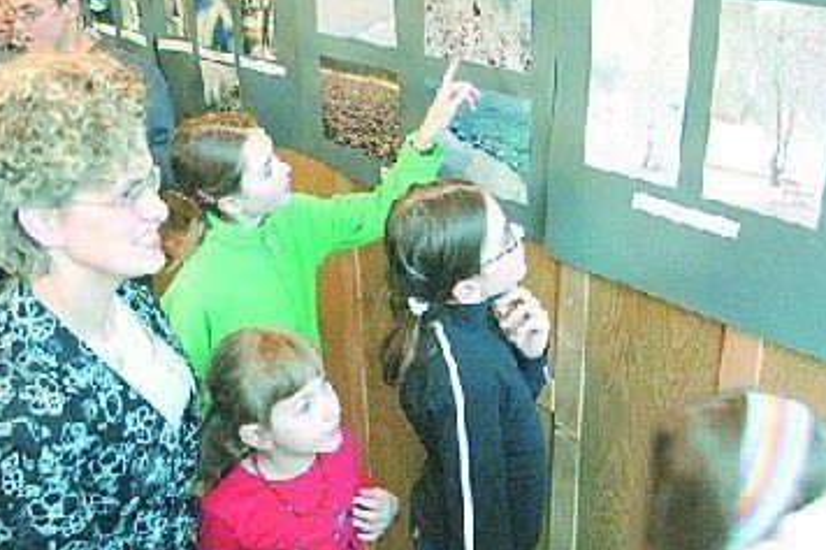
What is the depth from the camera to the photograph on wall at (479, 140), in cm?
186.9
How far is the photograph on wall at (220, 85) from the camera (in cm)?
278.3
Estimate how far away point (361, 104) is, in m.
2.213
